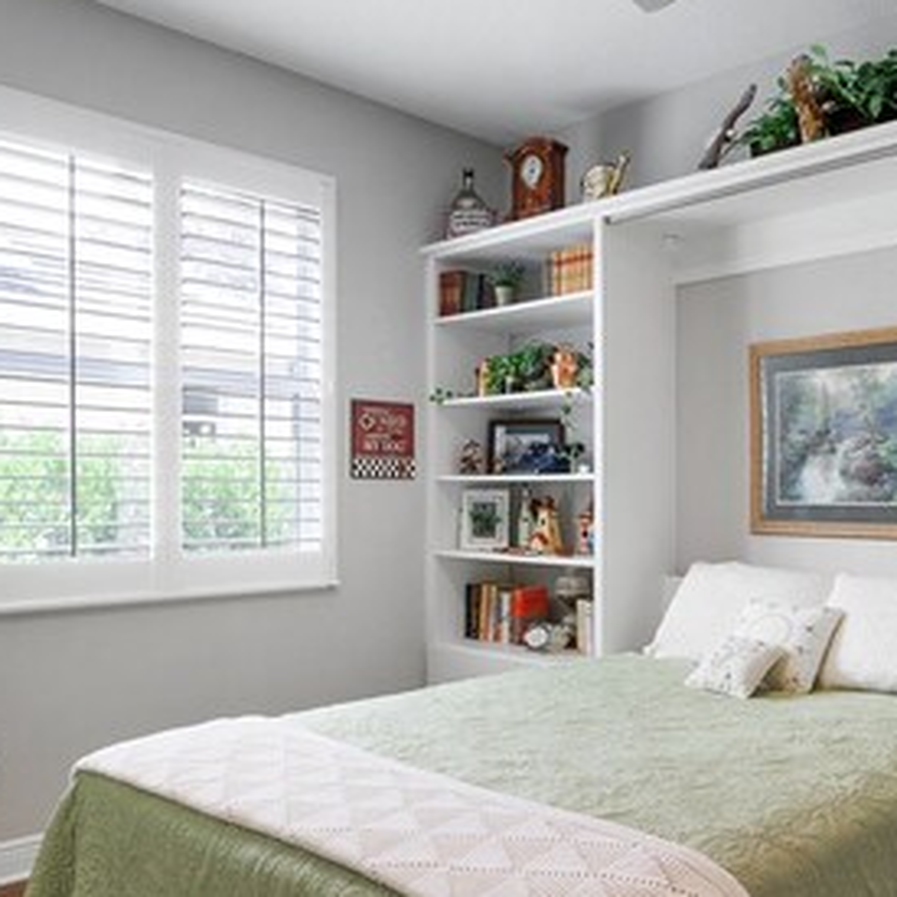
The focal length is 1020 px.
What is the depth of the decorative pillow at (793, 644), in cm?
292.2
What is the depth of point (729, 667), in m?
2.836
